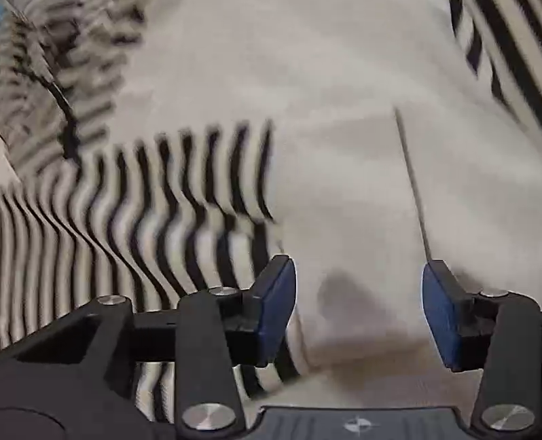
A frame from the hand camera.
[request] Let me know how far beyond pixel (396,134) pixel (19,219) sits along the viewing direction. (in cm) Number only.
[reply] 10.1
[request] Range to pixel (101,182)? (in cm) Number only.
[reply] 28.5
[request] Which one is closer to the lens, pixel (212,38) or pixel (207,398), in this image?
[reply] pixel (207,398)
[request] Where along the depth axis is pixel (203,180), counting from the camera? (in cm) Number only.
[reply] 25.1
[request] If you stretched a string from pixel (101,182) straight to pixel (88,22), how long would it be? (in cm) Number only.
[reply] 14.1
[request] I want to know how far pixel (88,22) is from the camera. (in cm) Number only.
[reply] 34.3
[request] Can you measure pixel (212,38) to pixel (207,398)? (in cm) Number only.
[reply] 25.2
